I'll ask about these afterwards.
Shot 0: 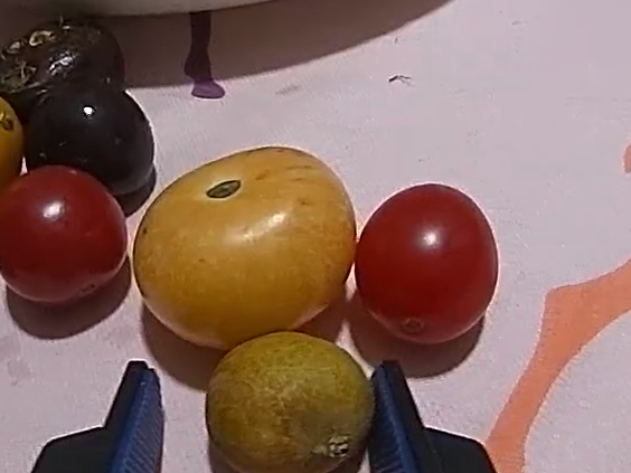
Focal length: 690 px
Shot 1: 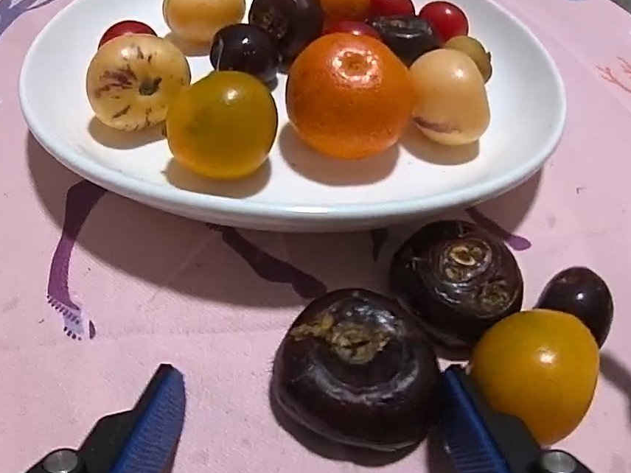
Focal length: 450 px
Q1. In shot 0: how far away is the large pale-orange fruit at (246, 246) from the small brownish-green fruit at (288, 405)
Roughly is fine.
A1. 1 inch

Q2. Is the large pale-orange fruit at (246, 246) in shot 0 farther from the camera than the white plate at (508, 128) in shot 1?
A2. no

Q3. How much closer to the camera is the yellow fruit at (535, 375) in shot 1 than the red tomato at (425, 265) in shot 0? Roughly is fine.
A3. 1 inch

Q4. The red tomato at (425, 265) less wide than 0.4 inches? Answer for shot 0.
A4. no

